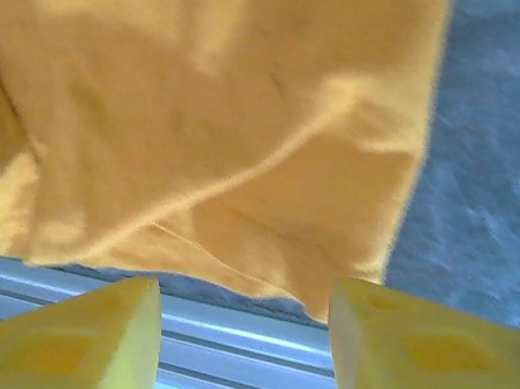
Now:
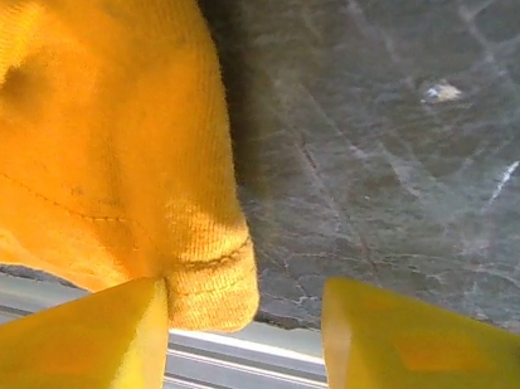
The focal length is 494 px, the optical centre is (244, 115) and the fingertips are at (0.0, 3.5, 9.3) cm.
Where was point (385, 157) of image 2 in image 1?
[485, 216]
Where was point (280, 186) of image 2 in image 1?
[410, 227]
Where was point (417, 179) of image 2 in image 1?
[500, 231]
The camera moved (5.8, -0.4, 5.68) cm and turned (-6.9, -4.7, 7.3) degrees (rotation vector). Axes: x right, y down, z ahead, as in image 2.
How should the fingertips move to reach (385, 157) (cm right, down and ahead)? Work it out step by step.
Match in image 1: (485, 216)
Lens distortion: small
Corrected for the turn = (485, 216) rotated by (6.9, 4.7, -7.3) degrees = (541, 124)
Disparity in x = 541 - 385 = 156 px
Pixels from centre = 541 - 244 = 297 px
Depth = (focal length * move right - pixels from centre * move ahead) / disparity = (494 * 5.8 - 297 * 5.68) / 156 = (2865.2 - 1686.96) / 156 = 1178.24 / 156 = 7.6 cm
Right of the camera = (x - centre x) * depth / focal length = (385 - 244) * 7.6 / 494 = 2.2 cm
Down from the camera = (y - centre y) * depth / focal length = (157 - 115) * 7.6 / 494 = 0.6 cm
Offset = (right, down, depth) - fingertips = (2.2, 0.6, 7.6) - (0.0, 3.5, 9.3) = (2.2, -2.9, -1.7) cm
Between the fingers? no
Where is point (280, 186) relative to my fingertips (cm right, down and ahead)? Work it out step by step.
Match in image 1: (410, 227)
Lens distortion: small
Corrected for the turn = (410, 227) rotated by (6.9, 4.7, -7.3) degrees = (463, 144)
Disparity in x = 463 - 280 = 183 px
Pixels from centre = 463 - 244 = 219 px
Depth = (focal length * move right - pixels from centre * move ahead) / disparity = (494 * 5.8 - 219 * 5.68) / 183 = (2865.2 - 1243.92) / 183 = 1621.28 / 183 = 8.9 cm
Right of the camera = (x - centre x) * depth / focal length = (280 - 244) * 8.9 / 494 = 0.6 cm
Down from the camera = (y - centre y) * depth / focal length = (186 - 115) * 8.9 / 494 = 1.3 cm
Offset = (right, down, depth) - fingertips = (0.6, 1.3, 8.9) - (0.0, 3.5, 9.3) = (0.6, -2.2, -0.4) cm
Between the fingers? no
